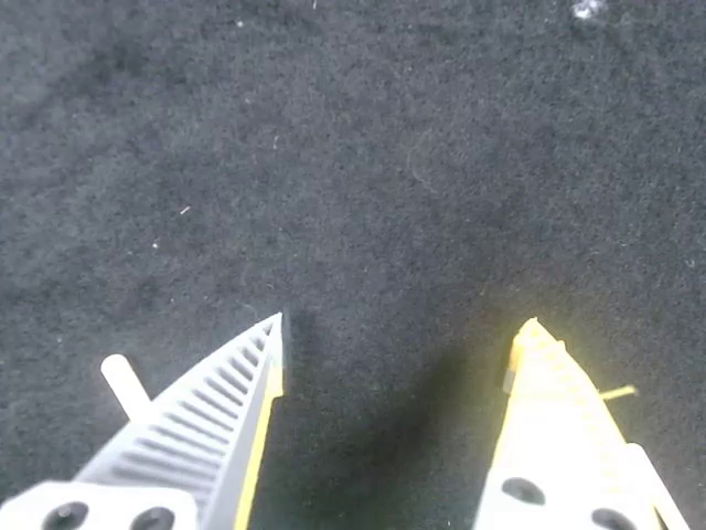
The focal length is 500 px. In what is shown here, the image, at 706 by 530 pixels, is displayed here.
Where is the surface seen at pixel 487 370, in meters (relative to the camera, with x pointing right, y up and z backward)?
(0.042, -0.033, -0.157)

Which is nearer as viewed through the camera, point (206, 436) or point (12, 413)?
point (206, 436)

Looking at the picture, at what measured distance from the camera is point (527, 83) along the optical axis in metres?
0.147

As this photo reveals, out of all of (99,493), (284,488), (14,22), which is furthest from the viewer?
(284,488)

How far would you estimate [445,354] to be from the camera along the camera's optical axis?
15.3 centimetres

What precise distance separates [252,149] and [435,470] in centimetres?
11.2

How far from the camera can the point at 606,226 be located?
0.524 feet

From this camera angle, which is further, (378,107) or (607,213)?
(607,213)

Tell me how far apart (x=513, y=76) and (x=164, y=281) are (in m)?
0.114

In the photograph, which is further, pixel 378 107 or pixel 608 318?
pixel 608 318

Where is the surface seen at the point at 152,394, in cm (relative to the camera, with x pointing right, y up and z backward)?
(-5.4, -3.5, -13.5)

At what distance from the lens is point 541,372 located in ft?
0.355

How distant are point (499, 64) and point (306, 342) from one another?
0.320 feet

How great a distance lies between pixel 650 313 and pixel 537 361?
0.081m

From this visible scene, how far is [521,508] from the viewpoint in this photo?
71mm

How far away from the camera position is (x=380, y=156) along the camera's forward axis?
0.461ft

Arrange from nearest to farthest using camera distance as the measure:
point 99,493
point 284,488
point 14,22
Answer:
point 99,493
point 14,22
point 284,488

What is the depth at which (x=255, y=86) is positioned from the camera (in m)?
0.131

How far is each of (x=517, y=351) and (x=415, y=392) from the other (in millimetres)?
43

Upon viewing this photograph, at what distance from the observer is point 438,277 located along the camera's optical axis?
0.149 meters

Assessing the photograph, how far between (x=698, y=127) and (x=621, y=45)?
39 millimetres

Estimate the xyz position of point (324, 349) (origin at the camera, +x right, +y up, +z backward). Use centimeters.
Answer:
(-0.8, -2.4, -14.4)

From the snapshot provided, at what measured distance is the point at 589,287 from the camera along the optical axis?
16.2 cm
